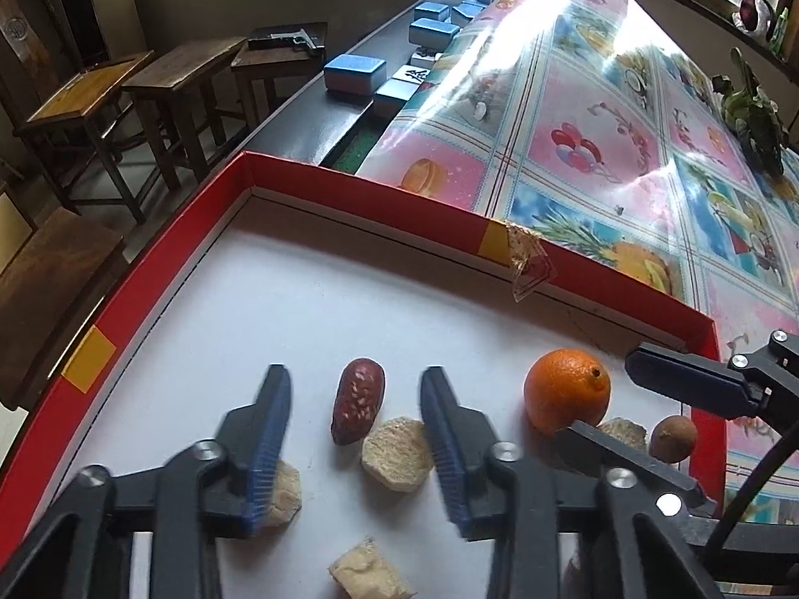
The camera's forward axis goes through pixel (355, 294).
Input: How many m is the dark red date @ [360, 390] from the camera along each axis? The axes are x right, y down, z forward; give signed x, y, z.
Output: (0.002, 0.036, 0.131)
